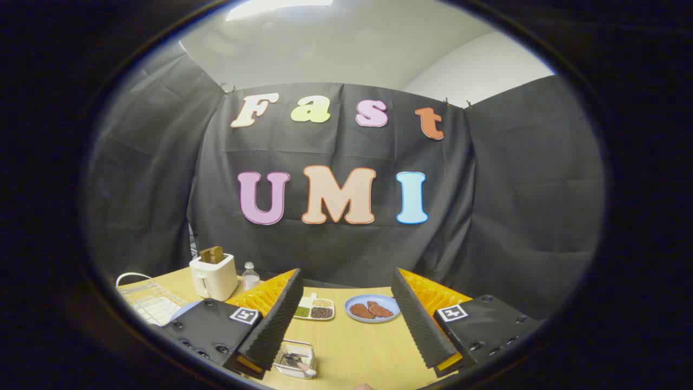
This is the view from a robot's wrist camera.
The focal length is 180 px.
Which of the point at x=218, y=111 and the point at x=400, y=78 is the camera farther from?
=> point at x=400, y=78
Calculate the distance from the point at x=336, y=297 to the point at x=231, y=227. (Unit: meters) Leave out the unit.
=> 0.65
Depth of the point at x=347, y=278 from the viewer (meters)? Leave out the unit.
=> 0.77
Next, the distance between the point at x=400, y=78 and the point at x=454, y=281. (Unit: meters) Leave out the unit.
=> 2.44
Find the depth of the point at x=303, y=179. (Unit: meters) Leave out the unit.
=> 0.83
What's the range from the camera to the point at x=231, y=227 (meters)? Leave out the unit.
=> 0.76
